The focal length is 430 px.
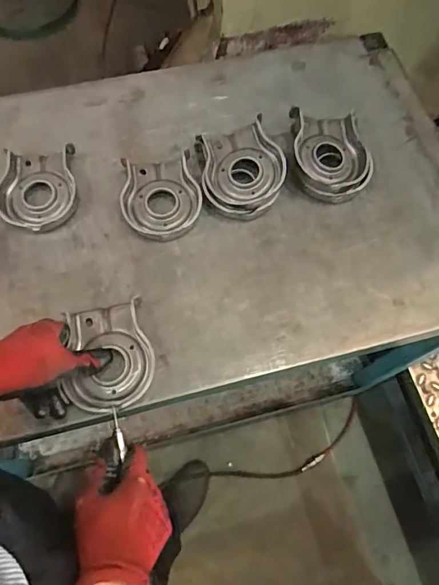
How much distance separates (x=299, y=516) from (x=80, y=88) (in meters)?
1.069

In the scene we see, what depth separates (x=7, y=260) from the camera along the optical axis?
1.797 ft

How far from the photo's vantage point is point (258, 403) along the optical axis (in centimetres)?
106.9

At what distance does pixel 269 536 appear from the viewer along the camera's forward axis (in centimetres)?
107.1

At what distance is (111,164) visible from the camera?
2.012 feet

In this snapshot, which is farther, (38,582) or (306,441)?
(306,441)

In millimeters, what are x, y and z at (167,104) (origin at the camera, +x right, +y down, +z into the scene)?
(-79, -282, 642)

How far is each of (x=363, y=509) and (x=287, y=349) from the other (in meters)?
0.853

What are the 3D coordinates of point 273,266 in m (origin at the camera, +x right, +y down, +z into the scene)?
(0.070, -0.034, 0.551)

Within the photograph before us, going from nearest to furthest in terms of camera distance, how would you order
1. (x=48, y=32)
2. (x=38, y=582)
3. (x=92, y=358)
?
(x=38, y=582), (x=92, y=358), (x=48, y=32)

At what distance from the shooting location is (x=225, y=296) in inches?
20.94

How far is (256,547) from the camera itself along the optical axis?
3.486ft

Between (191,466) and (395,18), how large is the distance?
1090 mm

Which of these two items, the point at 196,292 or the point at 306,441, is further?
the point at 306,441

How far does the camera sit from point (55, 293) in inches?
21.04

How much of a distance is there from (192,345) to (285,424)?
77.7 cm

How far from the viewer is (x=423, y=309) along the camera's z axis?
0.527 metres

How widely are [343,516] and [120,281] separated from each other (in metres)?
0.961

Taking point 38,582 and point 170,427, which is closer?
point 38,582

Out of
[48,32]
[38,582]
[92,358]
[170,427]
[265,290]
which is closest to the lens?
[38,582]

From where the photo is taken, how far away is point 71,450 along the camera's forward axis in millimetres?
1029

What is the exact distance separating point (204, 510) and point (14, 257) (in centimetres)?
89.3

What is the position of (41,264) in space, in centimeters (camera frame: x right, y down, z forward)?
(-22.8, -3.6, 54.7)
